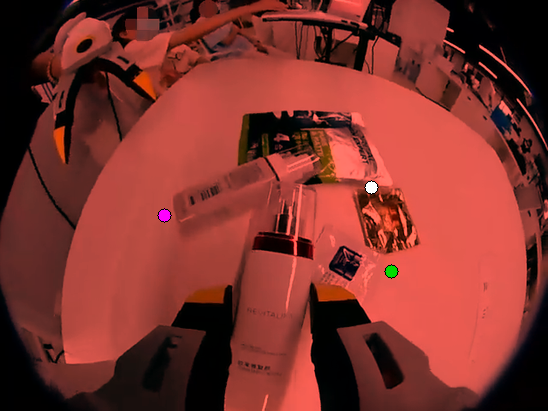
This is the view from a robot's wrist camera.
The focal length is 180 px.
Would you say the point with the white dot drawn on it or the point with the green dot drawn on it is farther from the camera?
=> Ranking the point with the white dot drawn on it and the point with the green dot drawn on it by depth, the farther comes out as the point with the white dot drawn on it.
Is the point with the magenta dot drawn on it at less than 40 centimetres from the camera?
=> Yes.
